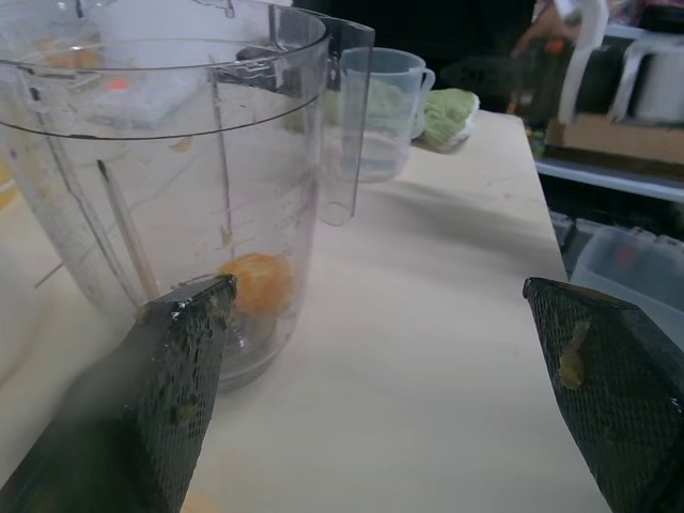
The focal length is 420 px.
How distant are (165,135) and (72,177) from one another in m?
0.03

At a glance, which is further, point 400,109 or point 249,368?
point 400,109

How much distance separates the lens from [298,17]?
0.18 meters

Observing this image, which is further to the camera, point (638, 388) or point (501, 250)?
point (501, 250)

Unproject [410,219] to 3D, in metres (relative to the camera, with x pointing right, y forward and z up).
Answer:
(0.063, 0.381, 0.035)

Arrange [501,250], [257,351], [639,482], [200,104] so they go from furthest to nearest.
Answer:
[501,250], [257,351], [200,104], [639,482]

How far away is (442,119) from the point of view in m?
0.51

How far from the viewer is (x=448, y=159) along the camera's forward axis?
0.48 m

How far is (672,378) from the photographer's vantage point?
0.192 feet

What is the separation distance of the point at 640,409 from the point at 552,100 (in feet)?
0.96

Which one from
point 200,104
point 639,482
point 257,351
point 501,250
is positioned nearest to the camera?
point 639,482

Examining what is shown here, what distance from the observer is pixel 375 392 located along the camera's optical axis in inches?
9.13

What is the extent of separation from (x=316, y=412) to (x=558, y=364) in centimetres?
16.0

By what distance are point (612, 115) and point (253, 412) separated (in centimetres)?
29.1

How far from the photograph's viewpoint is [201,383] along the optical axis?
3.09 inches

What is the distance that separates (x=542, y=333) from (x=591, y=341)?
1.6cm

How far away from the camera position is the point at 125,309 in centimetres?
17.1

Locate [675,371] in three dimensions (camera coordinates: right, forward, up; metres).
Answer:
(0.048, 0.060, -0.016)

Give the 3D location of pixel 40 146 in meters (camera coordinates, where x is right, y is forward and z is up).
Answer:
(-0.088, 0.121, 0.032)

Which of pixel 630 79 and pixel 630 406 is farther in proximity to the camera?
pixel 630 79

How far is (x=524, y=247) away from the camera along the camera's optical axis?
0.35 m

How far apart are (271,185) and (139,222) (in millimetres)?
47

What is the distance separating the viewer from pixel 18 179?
138 millimetres
